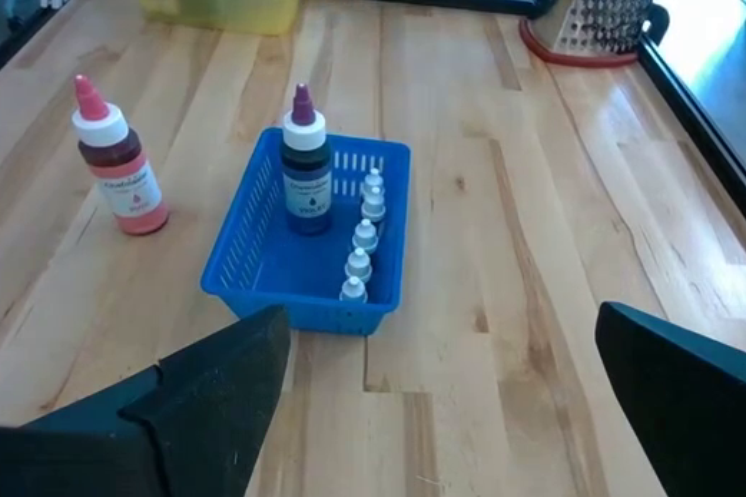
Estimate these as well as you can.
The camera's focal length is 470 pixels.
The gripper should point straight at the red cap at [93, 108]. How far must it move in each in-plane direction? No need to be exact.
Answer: 201 mm left, then 39 mm up
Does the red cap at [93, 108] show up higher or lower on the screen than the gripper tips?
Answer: higher
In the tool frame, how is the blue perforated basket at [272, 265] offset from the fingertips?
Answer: 112 mm left, then 74 mm down, then 221 mm forward
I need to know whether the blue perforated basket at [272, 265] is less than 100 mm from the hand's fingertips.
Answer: no
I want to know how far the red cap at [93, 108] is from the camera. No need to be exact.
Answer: about 277 mm
